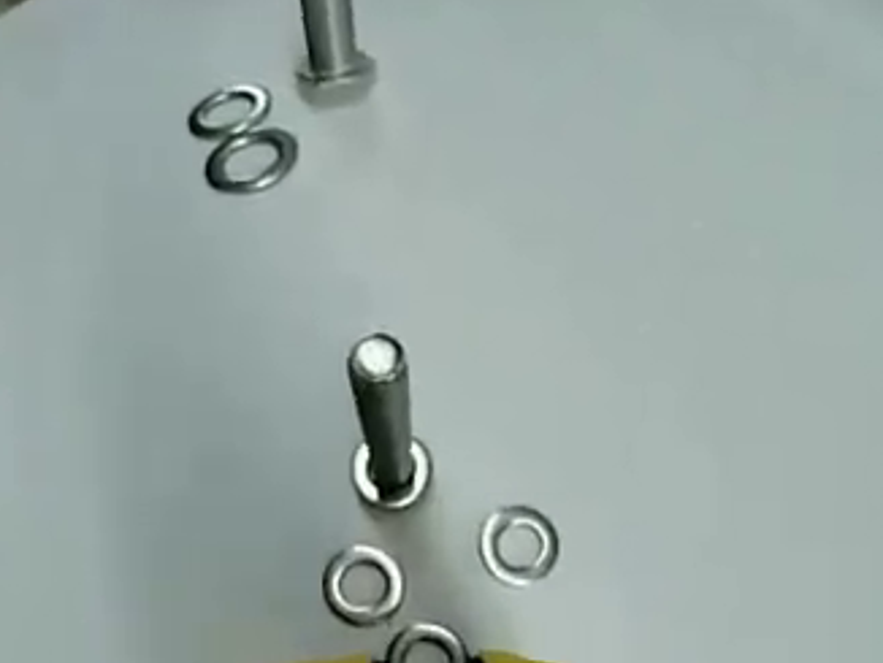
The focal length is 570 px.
width of the washer at 361,556? About 2.0 cm.
The washer at 361,556 — depth? 13.6 cm.
